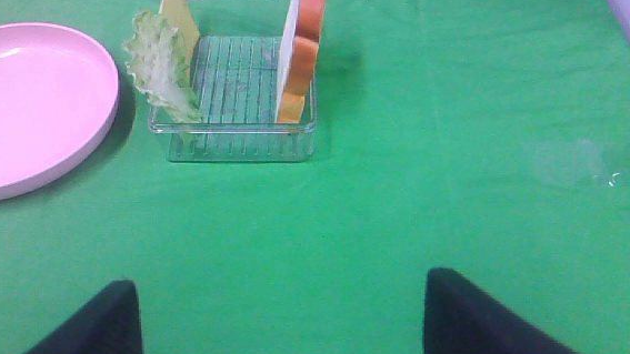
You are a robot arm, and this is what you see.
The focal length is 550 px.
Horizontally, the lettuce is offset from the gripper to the left.
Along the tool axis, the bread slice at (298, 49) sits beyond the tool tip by 0.32 metres.
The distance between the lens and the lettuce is 0.44 metres.
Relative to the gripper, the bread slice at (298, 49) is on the right.
